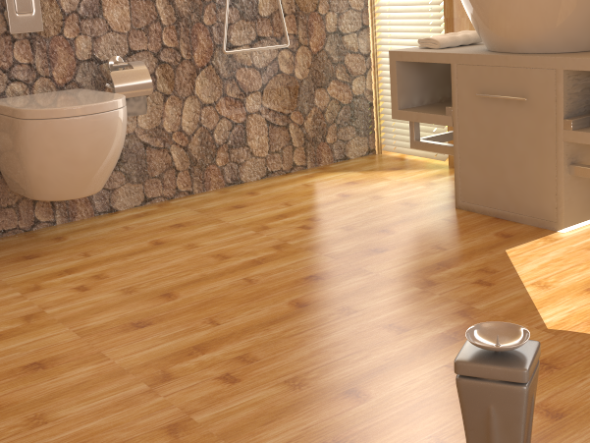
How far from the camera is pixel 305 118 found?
12.9 ft

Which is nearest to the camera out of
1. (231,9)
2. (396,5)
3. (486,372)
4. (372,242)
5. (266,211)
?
(486,372)

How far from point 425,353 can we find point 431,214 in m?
1.17

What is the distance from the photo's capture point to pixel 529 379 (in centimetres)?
90

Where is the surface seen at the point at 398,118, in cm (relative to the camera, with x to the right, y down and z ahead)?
(40, -40, 334)

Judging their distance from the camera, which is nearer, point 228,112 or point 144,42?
point 144,42

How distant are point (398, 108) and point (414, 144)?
0.15 m

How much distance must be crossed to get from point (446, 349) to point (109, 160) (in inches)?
56.2

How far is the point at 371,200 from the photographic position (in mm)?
3384

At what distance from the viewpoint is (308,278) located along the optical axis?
2574 mm

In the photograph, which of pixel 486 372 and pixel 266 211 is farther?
pixel 266 211

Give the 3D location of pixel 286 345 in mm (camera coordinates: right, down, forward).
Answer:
(-21, 297, 2125)

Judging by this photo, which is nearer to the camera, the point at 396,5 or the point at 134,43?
the point at 134,43

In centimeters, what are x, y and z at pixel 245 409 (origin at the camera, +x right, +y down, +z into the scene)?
(-10, 39, 183)

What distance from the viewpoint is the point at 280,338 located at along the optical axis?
85.4 inches

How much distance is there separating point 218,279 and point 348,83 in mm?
1699

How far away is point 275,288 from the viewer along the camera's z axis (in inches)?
98.9

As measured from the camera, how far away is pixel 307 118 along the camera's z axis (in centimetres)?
393

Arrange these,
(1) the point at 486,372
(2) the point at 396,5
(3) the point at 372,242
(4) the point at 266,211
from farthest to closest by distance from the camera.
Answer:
1. (2) the point at 396,5
2. (4) the point at 266,211
3. (3) the point at 372,242
4. (1) the point at 486,372

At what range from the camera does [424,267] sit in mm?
2593

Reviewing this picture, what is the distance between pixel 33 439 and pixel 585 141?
1.81 meters

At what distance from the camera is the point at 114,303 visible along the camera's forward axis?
2493 mm

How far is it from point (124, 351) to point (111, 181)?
1379 mm
